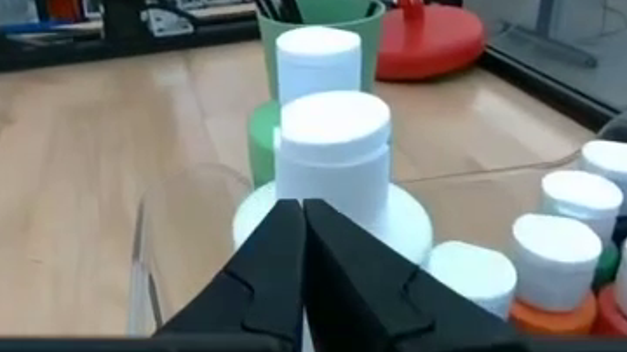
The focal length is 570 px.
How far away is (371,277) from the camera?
75 millimetres

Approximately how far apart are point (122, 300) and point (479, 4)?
3.545 m

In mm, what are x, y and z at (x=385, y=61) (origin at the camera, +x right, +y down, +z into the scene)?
(69, -113, 559)

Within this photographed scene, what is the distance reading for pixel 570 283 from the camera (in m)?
0.198

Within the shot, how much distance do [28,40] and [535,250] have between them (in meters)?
0.643

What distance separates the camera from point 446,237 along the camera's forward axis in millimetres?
363

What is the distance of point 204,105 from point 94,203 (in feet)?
0.577

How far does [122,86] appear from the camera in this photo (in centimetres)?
58.1

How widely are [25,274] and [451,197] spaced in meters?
0.281

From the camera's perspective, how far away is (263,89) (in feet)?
1.867

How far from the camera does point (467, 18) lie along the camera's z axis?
621 millimetres

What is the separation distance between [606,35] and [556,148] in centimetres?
311.6

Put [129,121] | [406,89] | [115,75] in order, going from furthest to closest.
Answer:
[115,75]
[406,89]
[129,121]

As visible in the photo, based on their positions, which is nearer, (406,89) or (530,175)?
(530,175)

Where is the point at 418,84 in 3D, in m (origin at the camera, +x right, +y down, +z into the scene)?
(0.102, -0.091, 0.566)

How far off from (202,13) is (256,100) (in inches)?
9.84

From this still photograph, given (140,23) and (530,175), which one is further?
(140,23)

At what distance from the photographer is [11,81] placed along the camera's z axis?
602 millimetres

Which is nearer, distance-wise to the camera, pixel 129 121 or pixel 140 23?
pixel 129 121

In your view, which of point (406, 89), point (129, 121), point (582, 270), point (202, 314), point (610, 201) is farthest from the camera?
point (406, 89)

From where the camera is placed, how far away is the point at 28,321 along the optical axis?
29.9 centimetres

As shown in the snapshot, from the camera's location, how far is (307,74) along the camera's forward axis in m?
0.170

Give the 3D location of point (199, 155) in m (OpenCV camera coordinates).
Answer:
(-0.094, -0.017, 0.454)
